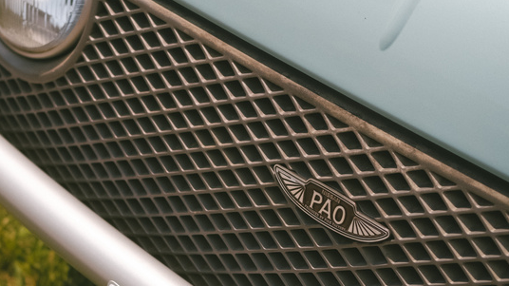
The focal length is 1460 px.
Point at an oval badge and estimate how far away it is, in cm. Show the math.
Location: (329, 207)
Endpoints: (274, 173), (386, 239)
Apparent size = √((386 − 274)² + (239 − 173)²) = 130 px
Real size ≈ 11.1 cm
Distance = focal length × real size ÷ apparent size = 1460 × 11.1 ÷ 130 = 124.7 cm
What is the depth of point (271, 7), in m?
1.255
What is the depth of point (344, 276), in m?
1.267
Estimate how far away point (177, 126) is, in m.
1.347
